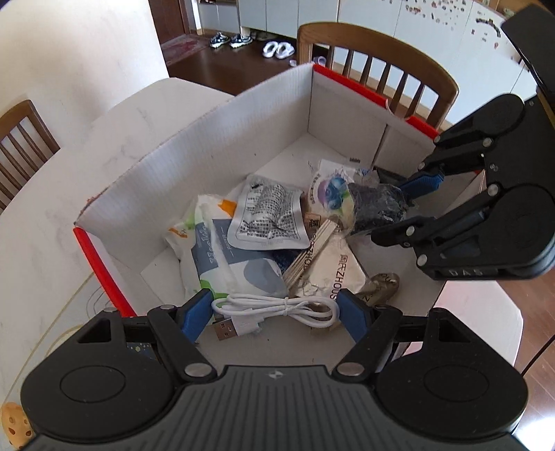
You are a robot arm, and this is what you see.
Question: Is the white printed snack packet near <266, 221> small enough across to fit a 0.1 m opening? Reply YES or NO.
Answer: YES.

